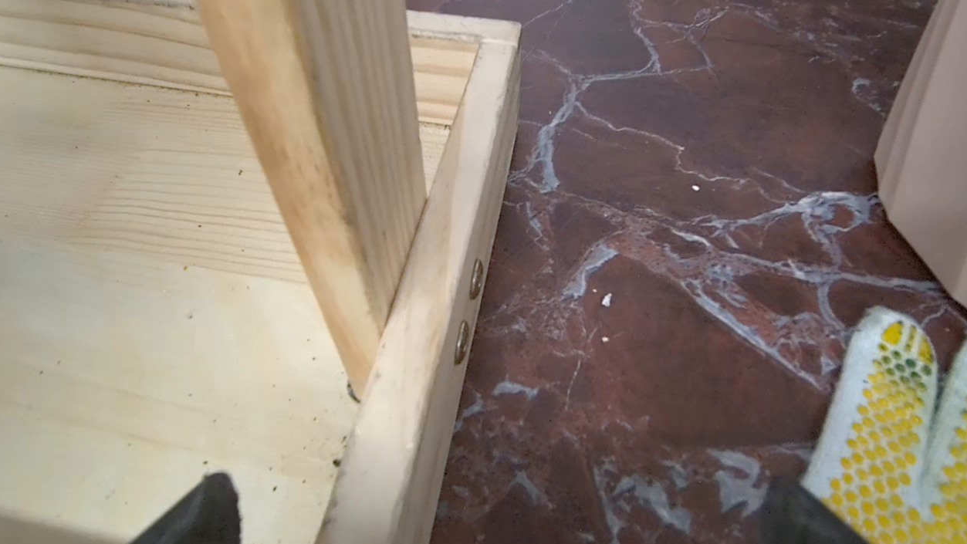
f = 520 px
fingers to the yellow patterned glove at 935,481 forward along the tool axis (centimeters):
4.2
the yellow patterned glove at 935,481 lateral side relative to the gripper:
right
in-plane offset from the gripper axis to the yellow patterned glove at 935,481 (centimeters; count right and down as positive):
13.1, 5.1
